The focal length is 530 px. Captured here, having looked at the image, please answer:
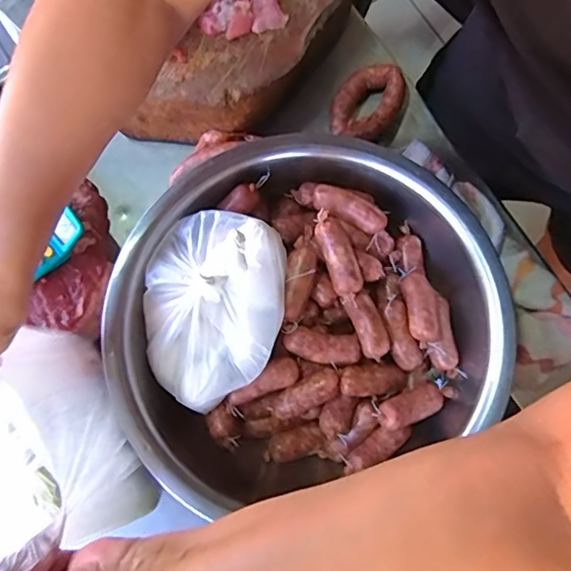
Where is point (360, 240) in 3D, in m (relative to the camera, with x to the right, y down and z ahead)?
(0.081, -0.048, 0.567)

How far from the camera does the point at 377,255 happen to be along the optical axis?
57.0 cm

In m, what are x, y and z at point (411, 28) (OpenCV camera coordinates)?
(0.337, -0.689, 1.423)

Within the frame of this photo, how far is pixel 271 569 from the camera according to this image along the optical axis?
0.263 meters

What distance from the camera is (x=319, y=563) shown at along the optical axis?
10.17 inches

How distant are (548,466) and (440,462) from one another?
5.0 cm

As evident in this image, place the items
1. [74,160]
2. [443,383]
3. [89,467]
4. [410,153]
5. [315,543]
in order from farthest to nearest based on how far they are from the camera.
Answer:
[410,153]
[443,383]
[89,467]
[74,160]
[315,543]

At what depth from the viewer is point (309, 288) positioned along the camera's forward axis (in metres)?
0.539

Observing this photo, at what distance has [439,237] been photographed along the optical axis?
585mm

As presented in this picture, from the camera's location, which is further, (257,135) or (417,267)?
(257,135)

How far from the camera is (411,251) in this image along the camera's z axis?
57.4 centimetres

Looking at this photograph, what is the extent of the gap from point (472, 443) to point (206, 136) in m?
0.482

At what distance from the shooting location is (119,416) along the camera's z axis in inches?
19.27

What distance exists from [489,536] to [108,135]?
334 mm

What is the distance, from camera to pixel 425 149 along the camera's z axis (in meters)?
0.628

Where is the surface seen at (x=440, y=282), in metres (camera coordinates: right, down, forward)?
(0.170, -0.003, 0.583)

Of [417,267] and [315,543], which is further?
[417,267]

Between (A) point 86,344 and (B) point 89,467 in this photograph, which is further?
(A) point 86,344

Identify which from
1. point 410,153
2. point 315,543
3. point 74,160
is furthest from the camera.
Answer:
point 410,153

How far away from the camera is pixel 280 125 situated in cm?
66.5

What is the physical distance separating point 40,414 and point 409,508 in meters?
0.316

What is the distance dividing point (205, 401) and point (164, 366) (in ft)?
0.182

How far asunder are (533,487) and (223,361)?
31.9 centimetres
